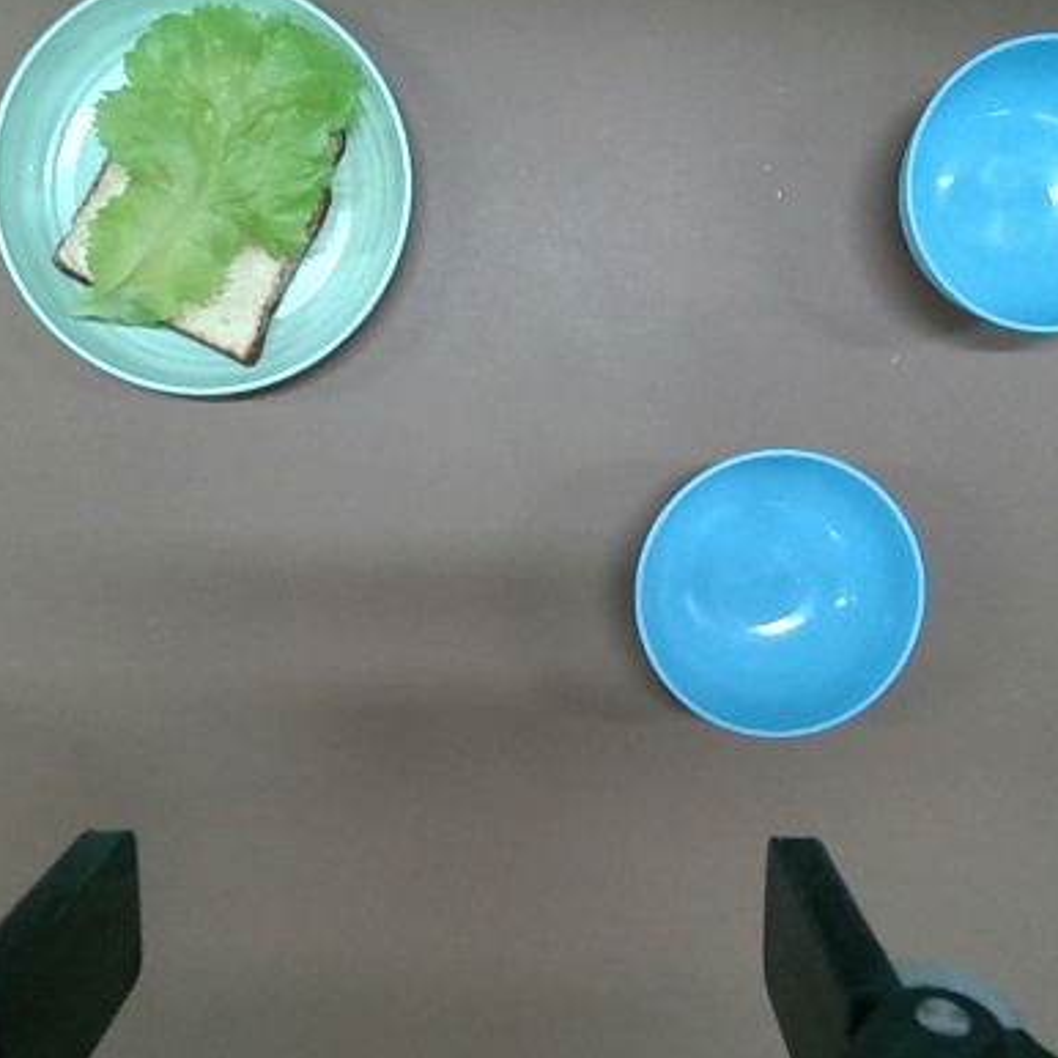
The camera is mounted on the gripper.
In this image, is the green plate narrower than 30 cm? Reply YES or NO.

YES

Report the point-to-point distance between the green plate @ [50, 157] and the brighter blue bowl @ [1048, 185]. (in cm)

48.7 cm

